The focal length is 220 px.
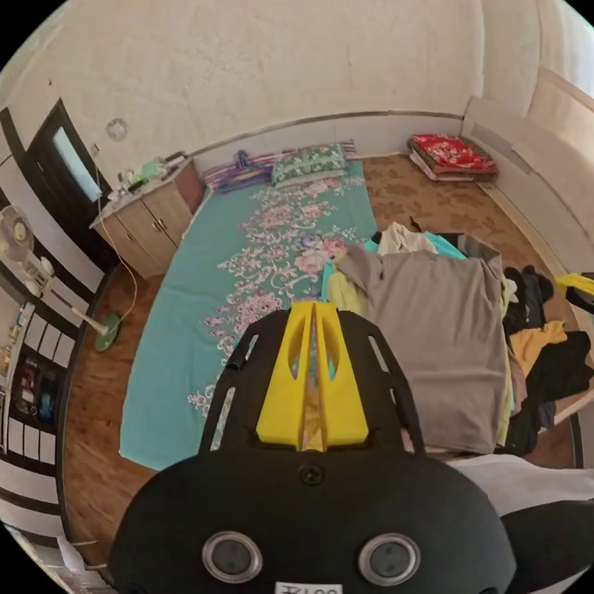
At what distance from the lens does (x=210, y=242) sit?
125.0cm

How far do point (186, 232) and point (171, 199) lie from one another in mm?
337

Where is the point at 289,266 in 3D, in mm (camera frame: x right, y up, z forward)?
(-33, 131, 952)

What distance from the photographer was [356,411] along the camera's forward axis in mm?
66

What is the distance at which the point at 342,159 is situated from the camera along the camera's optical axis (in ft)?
4.216

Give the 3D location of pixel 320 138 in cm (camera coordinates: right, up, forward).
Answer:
(15.4, 121.2, 142.3)

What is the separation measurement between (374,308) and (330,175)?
1128 millimetres

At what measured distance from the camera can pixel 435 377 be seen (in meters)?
0.453

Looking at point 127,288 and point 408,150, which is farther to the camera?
point 127,288

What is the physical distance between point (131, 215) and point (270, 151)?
4.166 ft

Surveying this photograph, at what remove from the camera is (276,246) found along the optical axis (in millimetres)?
1058

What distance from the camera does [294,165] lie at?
4.384 ft

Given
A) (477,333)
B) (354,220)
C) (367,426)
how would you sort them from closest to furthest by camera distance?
(367,426) → (477,333) → (354,220)

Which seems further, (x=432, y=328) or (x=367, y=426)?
(x=432, y=328)

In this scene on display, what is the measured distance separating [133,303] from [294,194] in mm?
1996

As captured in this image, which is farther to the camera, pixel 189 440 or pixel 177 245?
pixel 177 245

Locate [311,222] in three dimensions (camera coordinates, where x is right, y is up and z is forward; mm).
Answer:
(70, 387, 1104)

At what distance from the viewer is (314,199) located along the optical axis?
4.065ft

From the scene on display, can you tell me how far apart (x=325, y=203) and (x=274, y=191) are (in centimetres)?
45.0

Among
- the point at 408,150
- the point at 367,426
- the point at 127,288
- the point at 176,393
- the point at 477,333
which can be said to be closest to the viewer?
the point at 367,426

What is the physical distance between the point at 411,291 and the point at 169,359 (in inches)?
37.79

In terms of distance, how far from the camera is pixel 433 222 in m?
0.918

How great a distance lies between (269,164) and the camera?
154.7 centimetres
